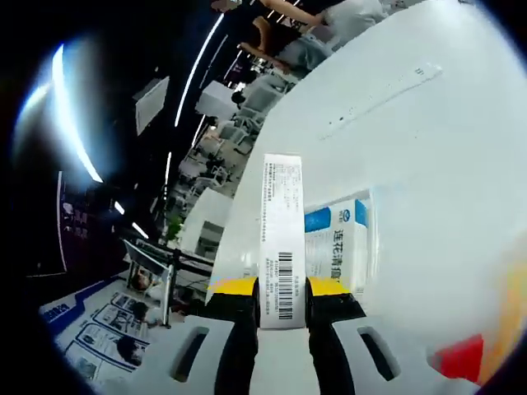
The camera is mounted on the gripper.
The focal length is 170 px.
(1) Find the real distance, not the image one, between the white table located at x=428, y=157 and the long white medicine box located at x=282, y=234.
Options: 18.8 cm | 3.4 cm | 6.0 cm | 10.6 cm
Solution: 18.8 cm
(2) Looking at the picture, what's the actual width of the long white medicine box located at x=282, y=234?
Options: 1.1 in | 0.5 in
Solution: 1.1 in
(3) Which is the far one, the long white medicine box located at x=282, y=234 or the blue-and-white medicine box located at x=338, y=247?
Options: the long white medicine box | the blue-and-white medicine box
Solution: the blue-and-white medicine box
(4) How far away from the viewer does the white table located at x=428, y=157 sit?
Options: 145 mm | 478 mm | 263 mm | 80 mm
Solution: 145 mm
